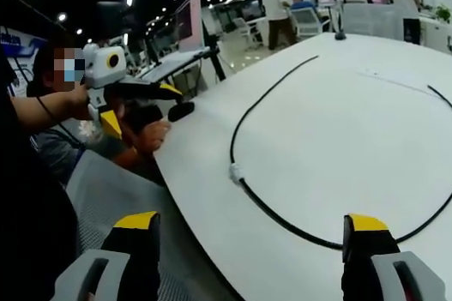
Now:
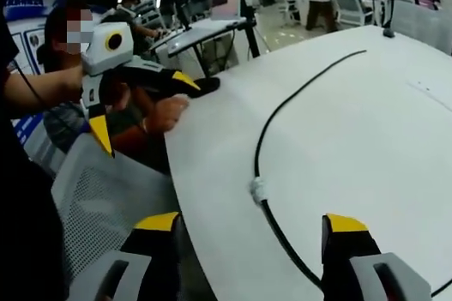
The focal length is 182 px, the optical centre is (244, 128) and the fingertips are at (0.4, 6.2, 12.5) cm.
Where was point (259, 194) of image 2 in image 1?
[236, 174]
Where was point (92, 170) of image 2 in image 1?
[96, 185]
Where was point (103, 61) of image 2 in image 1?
[104, 76]
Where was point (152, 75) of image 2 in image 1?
[143, 87]
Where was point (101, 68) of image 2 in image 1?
[103, 82]
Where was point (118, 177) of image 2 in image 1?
[122, 189]
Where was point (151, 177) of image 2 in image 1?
[149, 186]
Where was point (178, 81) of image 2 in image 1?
[165, 90]
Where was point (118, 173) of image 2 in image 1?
[121, 185]
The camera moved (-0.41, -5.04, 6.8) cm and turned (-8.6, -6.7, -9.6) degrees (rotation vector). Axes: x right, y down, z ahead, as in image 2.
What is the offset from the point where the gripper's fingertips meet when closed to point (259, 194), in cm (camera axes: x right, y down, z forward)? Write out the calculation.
Same point in image 1: (236, 174)
Lens distortion: small
With the camera's turn undone = (236, 174) rotated by (8.6, 6.7, 9.6) degrees = (252, 146)
Parallax in y = 146 - 194 = -48 px
Pixels from centre = 146 - 128 = 18 px
Depth = (focal length * move down - pixels from centre * move ahead) / parallax = (182 * (-5.04) - 18 * 6.8) / (-48) = (-917.28 - 122.4) / (-48) = -1039.68 / (-48) = 21.7 cm
Right of the camera: about 1.8 cm
Down from the camera: about 8.3 cm
From the fingertips = (right, down, depth) - fingertips = (1.8, 8.3, 21.7) - (0.4, 6.2, 12.5) = (1.4, 2.1, 9.2) cm
Would closing now pinch that exact spot? no
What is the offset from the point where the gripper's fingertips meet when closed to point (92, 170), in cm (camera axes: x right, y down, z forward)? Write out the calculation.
Same point in image 1: (96, 185)
Lens distortion: too large to triangulate
Depth by eye: about 19.0 cm
Right of the camera: about -22.3 cm
Down from the camera: about 6.1 cm
From the fingertips = (right, down, depth) - fingertips = (-22.3, 6.1, 19.0) - (0.4, 6.2, 12.5) = (-22.7, -0.1, 6.5) cm
Would closing now pinch that exact spot? no
